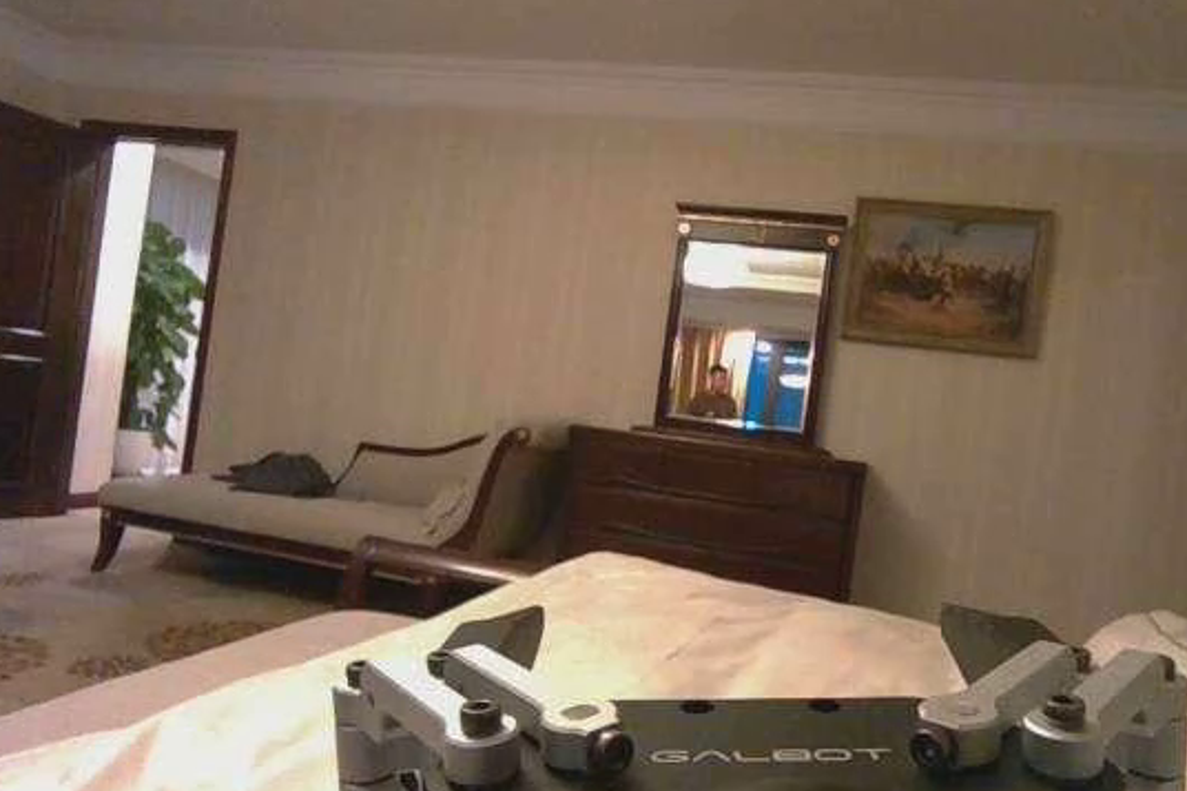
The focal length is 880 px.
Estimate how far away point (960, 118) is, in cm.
353.1
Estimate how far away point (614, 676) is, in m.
1.04
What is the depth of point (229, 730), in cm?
75.1
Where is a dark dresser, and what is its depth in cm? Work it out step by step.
Position in the image: (749, 512)
Opposite edges: (569, 483), (855, 530)
Size in the image = √((855 - 569)² + (530 - 483)²) = 290 px
True size ≈ 108.5 cm
Distance from the camera = focal length · true size / size in the image = 880 · 108.5 / 290 = 329.2 cm
